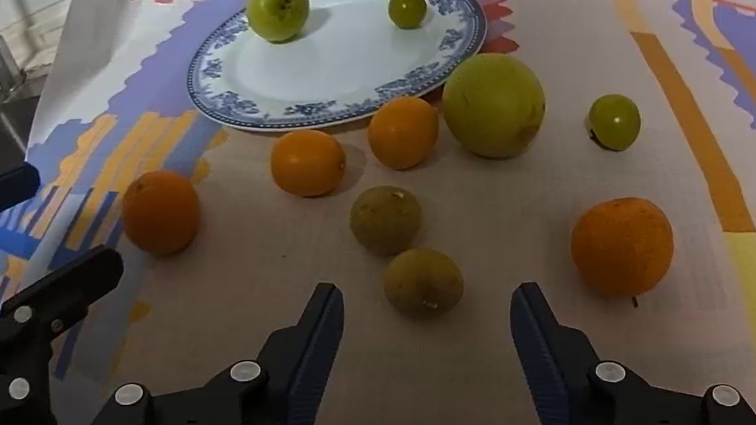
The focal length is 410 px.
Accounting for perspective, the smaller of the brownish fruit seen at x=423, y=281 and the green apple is the brownish fruit.
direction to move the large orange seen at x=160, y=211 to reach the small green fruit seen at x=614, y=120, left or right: right
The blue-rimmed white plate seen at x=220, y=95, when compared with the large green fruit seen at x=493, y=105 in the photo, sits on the left.
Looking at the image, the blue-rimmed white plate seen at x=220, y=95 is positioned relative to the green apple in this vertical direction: down.
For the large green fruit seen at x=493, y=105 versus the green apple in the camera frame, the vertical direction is down.
